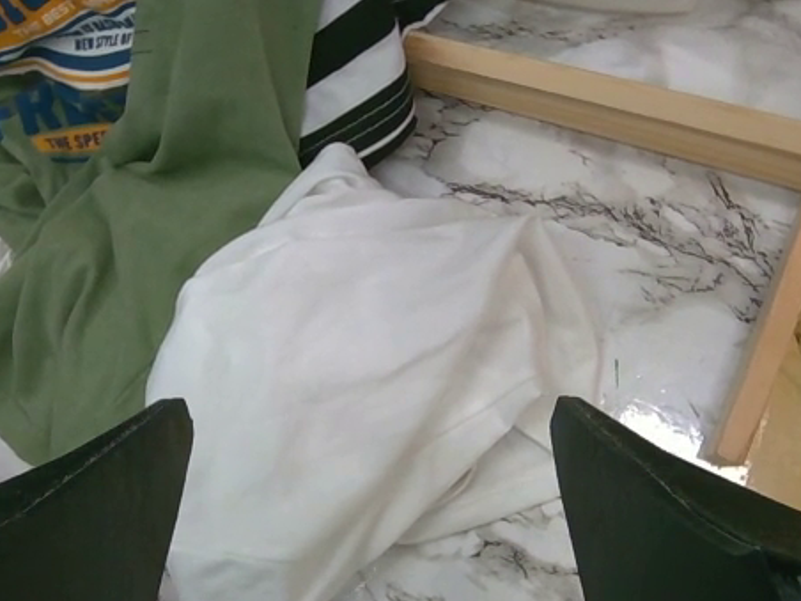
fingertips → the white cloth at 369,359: 15 centimetres.
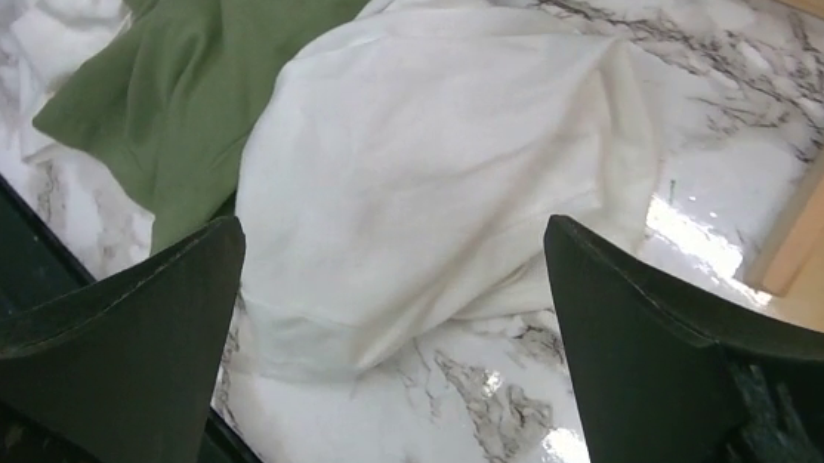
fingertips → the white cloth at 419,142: 12 centimetres.
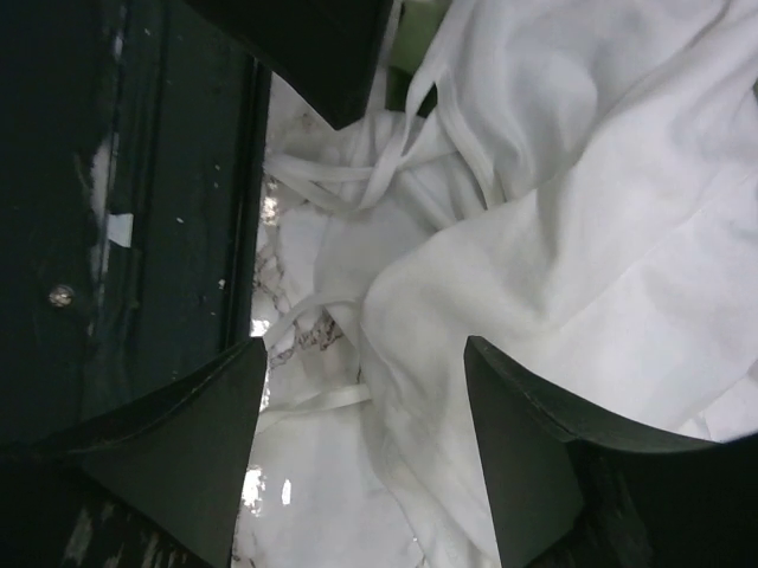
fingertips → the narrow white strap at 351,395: 8 centimetres.
